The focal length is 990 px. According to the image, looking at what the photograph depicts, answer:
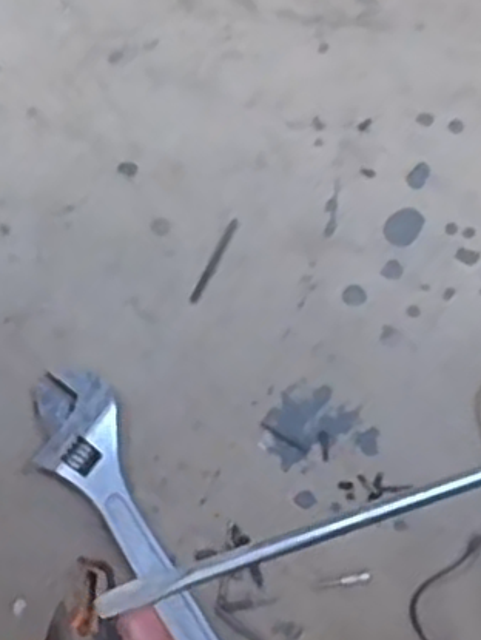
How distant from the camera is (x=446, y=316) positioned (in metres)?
0.946

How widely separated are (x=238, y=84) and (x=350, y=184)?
153 millimetres

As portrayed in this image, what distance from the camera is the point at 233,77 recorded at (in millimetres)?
1018

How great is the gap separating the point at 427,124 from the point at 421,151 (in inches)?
1.25

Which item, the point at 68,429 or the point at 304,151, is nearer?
the point at 68,429

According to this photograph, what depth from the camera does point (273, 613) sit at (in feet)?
2.695

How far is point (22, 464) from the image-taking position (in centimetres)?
84.1

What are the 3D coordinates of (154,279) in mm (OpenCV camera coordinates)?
(-80, -36, 925)

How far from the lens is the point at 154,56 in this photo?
1.021 meters

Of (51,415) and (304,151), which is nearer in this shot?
(51,415)

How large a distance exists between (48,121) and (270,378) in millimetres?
335

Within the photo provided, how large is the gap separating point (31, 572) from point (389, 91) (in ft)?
1.909

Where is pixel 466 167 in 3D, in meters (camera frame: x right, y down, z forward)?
(0.213, -0.142, 1.004)

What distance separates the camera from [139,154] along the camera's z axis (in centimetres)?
97.5

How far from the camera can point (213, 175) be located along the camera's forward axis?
0.976 metres

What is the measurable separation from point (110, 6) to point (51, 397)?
0.427m

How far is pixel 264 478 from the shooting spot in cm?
86.2

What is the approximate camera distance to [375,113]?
3.341 ft

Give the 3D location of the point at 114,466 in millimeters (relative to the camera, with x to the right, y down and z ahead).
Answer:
(-109, 127, 843)
